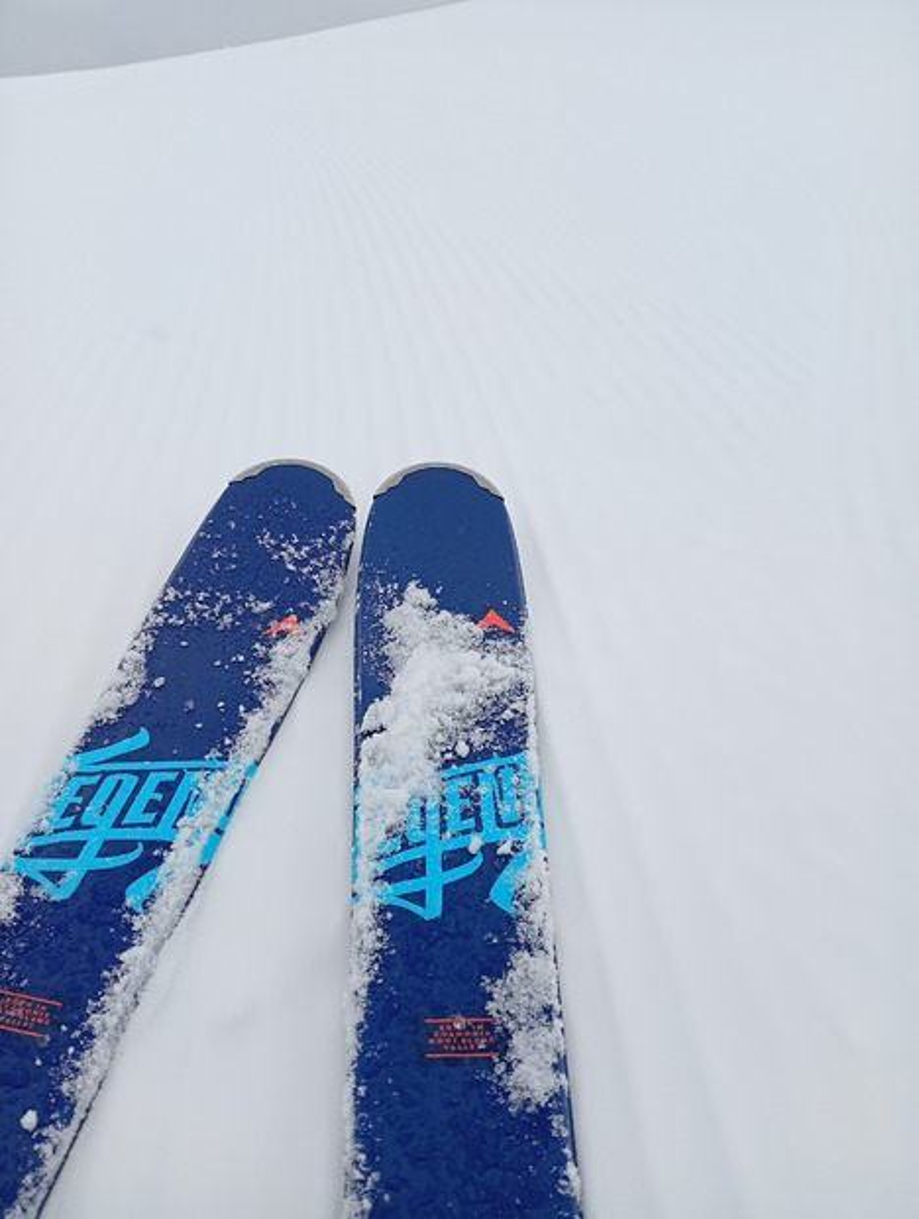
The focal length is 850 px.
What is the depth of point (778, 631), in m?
0.705
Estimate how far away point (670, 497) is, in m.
0.839
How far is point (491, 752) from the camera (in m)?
0.587
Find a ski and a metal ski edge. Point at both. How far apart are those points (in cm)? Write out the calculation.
Ski: at (452, 878), depth ≈ 51.9 cm
Metal ski edge: at (436, 466), depth ≈ 78.4 cm
Offset in the image plane ≈ 29.8 cm
Depth offset = 78.4 − 51.9 = 26.5 cm
Distance = √(offset in the image plane² + depth offset²) = √(29.8² + 26.5²) = 39.9 cm
